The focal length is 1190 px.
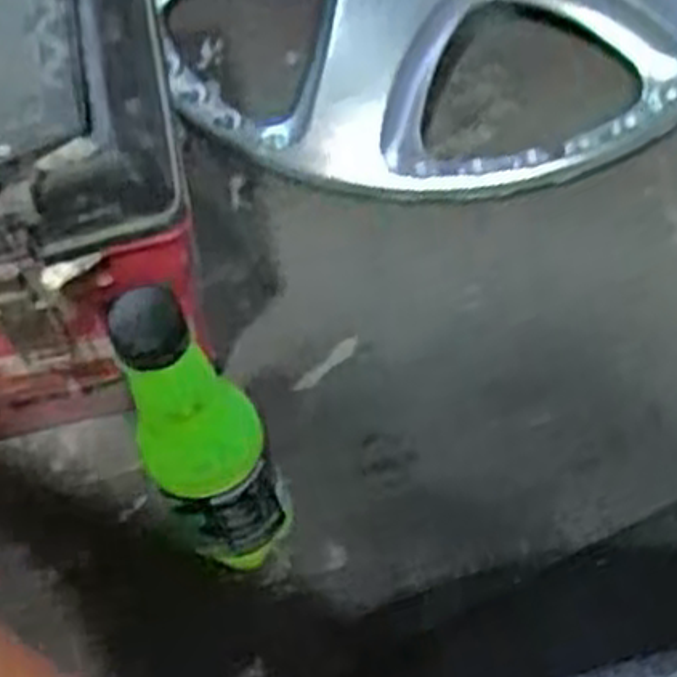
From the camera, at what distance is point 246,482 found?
543 millimetres

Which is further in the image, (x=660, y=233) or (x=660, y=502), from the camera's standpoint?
(x=660, y=233)

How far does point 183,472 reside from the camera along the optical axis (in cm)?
52.2

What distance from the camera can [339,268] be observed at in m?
0.716

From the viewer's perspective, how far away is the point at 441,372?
2.224ft

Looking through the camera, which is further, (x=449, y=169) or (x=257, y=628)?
(x=449, y=169)

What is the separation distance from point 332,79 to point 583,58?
16.1 centimetres

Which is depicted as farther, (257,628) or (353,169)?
(353,169)

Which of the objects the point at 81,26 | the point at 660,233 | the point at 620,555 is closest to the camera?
the point at 81,26

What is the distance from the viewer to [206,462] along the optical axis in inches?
20.60

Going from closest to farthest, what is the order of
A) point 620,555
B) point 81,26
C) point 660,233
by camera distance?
1. point 81,26
2. point 620,555
3. point 660,233

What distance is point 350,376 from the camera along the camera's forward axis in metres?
0.687

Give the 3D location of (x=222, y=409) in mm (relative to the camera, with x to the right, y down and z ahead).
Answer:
(-49, 31, 508)

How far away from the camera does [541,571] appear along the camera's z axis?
0.608 metres

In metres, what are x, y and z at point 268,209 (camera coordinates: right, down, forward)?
(-0.043, -0.080, 0.744)

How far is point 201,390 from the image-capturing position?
49.5cm

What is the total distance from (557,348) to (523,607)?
0.153 metres

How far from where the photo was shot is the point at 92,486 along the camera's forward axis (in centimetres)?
66.5

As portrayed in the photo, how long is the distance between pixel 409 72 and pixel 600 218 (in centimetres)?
14.5

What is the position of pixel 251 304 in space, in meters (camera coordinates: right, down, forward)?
(-0.052, -0.020, 0.717)

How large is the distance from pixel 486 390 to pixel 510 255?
0.088 meters

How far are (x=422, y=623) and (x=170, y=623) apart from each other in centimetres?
13.7

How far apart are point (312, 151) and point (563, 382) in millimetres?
218
